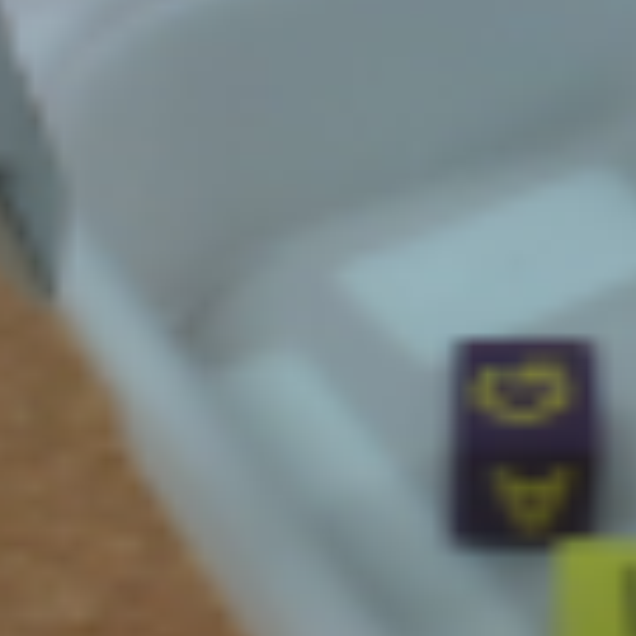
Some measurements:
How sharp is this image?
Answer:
The image is quite blurry and low in resolution, so fine details are hard to make out.
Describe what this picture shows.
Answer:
A dark purple block with yellow markings sits in a pale, light-coloured container on a brown surface, with part of a yellow-green object at the bottom right corner.
How much distance separates the camera from the purple block at x=530, y=402? A rough figure will do.
Answer:
Approximately 13 inches.
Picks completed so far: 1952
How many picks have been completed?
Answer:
1952 picks
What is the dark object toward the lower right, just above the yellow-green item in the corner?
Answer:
It is a dark purple block with yellow markings on its faces.
From the camera's point of view, which is nearer: the spot at x=515, y=7 or the spot at x=219, y=515?
Answer:
The spot at x=219, y=515.
is the spot at x=318, y=586 behind the spot at x=416, y=176 depth-wise
Answer:
No.
Tell me the depth offset from the spot at x=431, y=558 to the spot at x=388, y=106. A rough figure will do.
Answer:
Approximately 3 inches.
